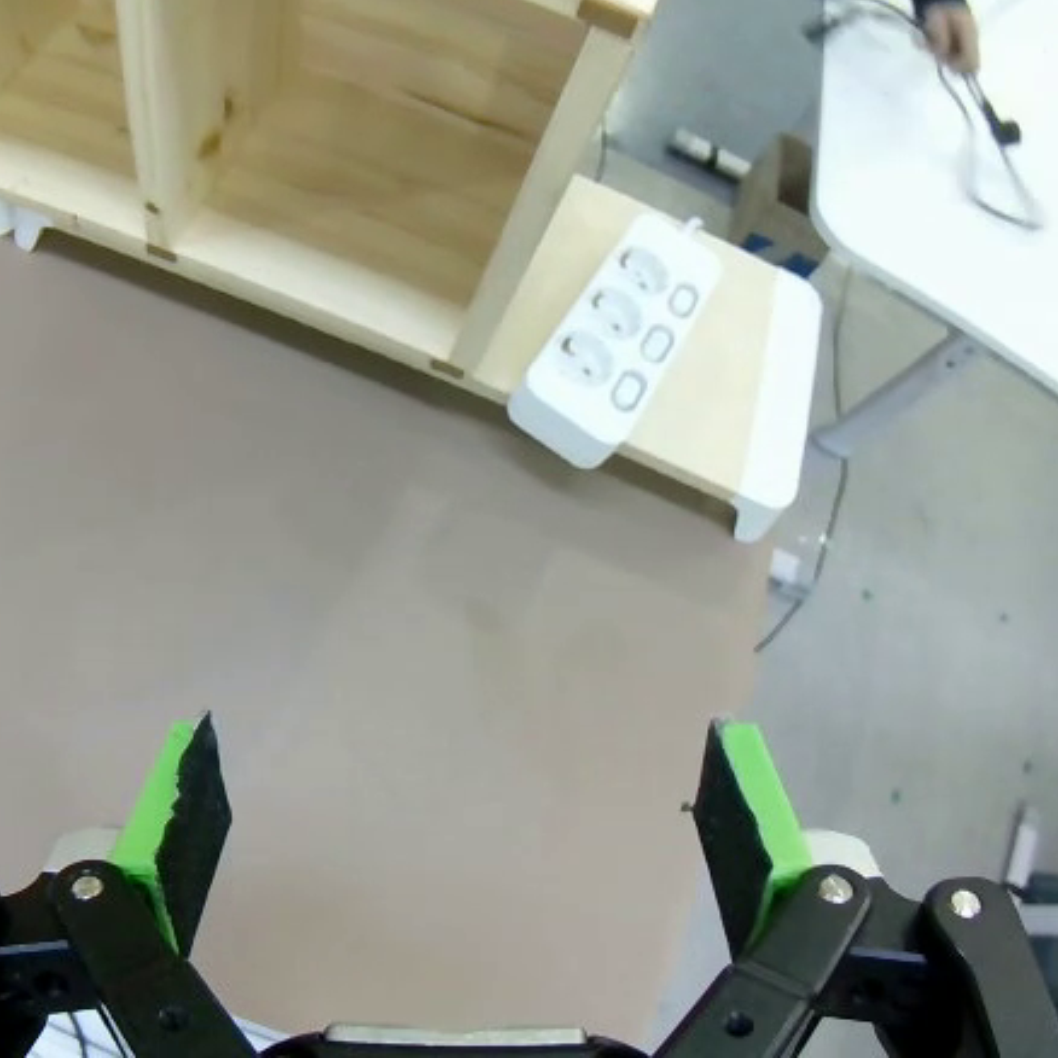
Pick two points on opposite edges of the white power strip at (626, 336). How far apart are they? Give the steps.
True size ≈ 6.9 cm
Opposite edges: (575, 302), (669, 365)
Apparent size = √((669 − 575)² + (365 − 302)²) = 113 px
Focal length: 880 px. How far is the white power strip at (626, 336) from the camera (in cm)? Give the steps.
Distance from the camera = focal length × true size ÷ apparent size = 880 × 6.9 ÷ 113 = 53.7 cm
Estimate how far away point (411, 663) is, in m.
0.52
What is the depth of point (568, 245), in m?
0.58
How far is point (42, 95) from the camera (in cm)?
52.6
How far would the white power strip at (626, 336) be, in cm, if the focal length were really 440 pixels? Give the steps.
Distance from the camera = focal length × true size ÷ apparent size = 440 × 6.9 ÷ 113 = 26.9 cm
